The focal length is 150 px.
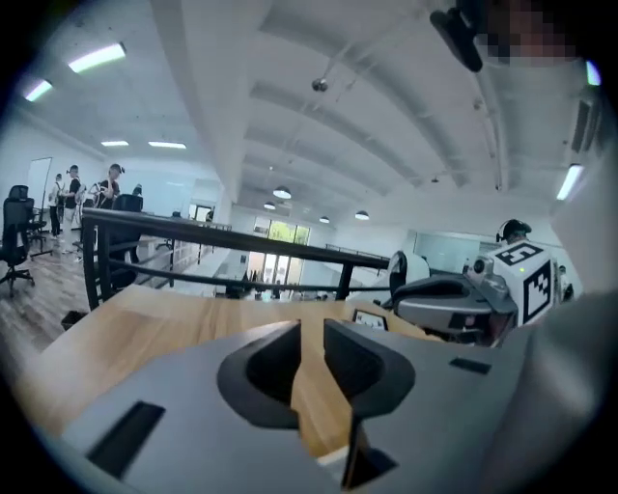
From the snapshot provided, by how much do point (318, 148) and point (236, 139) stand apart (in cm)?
223.3

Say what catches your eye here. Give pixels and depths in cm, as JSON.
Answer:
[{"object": "dark railing", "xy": [242, 247], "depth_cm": 62.7}]

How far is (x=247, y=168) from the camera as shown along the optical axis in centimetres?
476.4

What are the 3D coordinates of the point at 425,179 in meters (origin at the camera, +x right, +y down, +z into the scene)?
(3.739, -2.183, 3.711)

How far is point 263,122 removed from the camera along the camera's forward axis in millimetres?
2863

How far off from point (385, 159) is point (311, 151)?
2.171 meters

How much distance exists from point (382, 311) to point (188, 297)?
901mm

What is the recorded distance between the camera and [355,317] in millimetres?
584

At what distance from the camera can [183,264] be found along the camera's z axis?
7.004 ft

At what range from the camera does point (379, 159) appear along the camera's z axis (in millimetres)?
3561

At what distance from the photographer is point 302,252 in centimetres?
75.0

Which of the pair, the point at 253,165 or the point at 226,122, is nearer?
the point at 226,122

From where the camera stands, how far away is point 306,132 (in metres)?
3.129

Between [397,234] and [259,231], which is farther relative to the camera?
[259,231]

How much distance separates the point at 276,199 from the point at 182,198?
3.690 m

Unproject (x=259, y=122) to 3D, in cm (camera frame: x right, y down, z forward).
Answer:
(-124.5, -314.7, 287.1)

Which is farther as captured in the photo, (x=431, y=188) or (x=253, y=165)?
(x=253, y=165)

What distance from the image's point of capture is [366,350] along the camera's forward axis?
6.1 centimetres
